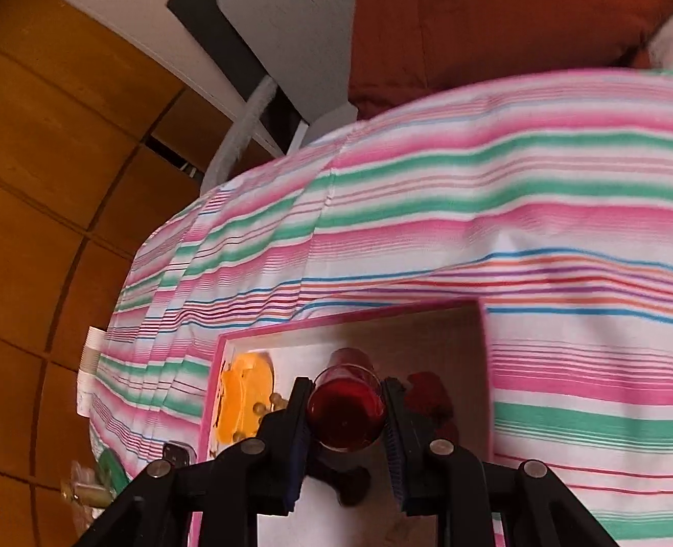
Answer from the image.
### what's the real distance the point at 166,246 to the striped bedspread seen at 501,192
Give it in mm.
My estimate is 549 mm.

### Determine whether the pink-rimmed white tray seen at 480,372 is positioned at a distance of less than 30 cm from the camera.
Yes.

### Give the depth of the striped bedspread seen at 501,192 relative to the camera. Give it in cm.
I'd estimate 17.0 cm.

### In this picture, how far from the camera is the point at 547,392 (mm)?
It's roughly 107 mm from the lens.

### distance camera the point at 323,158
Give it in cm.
Roughly 30.0 cm.

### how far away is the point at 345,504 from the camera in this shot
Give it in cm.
I'd estimate 13.4 cm.

